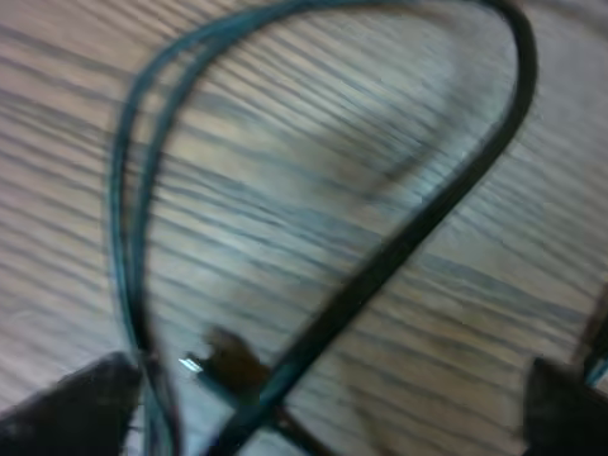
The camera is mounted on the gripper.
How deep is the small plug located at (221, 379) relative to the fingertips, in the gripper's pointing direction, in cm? 3.9
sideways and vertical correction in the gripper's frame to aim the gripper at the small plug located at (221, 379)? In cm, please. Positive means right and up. -4.2, -4.0
